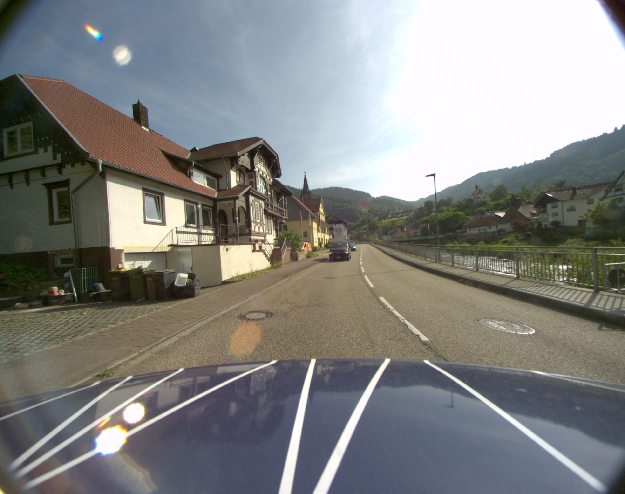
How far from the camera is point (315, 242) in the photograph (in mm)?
49168

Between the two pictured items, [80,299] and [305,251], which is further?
[305,251]

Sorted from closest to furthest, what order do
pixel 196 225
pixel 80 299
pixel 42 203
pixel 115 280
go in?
pixel 115 280, pixel 80 299, pixel 42 203, pixel 196 225

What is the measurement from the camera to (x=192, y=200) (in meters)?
12.2

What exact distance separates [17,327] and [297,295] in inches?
274

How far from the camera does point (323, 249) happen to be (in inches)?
1823

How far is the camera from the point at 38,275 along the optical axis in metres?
7.81

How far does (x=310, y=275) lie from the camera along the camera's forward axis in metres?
12.5

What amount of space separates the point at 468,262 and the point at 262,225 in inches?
527

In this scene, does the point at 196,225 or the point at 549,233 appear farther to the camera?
the point at 549,233

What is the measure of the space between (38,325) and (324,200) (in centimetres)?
5707

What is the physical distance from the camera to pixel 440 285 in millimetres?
9592

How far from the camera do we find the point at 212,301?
22.9 feet

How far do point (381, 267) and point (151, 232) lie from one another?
14151 mm

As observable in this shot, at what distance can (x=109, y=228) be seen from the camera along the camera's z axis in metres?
8.02

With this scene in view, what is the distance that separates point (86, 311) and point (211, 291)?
12.7ft

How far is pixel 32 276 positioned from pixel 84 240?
84.7 inches

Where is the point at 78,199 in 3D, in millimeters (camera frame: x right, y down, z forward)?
(-8768, -1861, 8163)

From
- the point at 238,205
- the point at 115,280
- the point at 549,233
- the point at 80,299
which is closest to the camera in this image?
the point at 115,280

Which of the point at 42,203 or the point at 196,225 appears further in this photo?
the point at 196,225

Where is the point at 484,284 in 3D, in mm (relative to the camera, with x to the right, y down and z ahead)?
(6791, 1376, 8711)

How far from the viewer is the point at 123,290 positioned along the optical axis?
708 centimetres

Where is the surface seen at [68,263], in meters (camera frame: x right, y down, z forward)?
(-9.57, 0.55, 8.54)
